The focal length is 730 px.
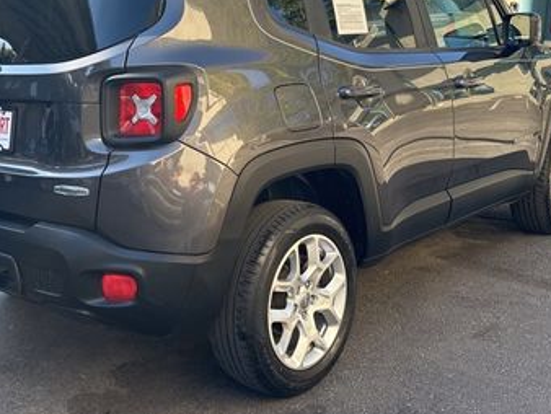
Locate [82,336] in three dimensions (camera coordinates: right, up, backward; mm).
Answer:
(-972, -653, -3633)

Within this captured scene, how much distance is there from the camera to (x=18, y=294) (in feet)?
9.37

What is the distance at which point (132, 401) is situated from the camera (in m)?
3.09

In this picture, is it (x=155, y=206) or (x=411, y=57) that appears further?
(x=411, y=57)

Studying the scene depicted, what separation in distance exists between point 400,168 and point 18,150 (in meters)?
1.83

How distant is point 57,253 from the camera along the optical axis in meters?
2.66

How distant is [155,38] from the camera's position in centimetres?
258

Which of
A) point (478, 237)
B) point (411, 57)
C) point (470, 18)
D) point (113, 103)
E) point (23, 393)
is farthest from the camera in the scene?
point (478, 237)

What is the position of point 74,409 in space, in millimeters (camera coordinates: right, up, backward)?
(-832, -838, -2999)

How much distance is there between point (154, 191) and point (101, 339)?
4.43 feet

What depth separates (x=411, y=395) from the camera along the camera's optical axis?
3264mm

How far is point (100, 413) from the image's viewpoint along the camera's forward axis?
299 cm

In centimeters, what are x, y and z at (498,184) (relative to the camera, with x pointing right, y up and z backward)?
(132, 14, -460)

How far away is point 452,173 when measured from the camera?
4.13 m

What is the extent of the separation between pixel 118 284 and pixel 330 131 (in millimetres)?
1119

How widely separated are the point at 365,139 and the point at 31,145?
4.85ft

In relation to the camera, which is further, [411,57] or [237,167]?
[411,57]

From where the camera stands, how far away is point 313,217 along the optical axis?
3125 mm

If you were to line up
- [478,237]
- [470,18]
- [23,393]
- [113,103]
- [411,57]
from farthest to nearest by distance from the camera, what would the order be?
[478,237]
[470,18]
[411,57]
[23,393]
[113,103]

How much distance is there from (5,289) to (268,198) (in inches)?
45.7

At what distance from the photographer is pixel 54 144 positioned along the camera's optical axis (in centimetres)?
267

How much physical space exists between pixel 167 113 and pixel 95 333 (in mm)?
1595
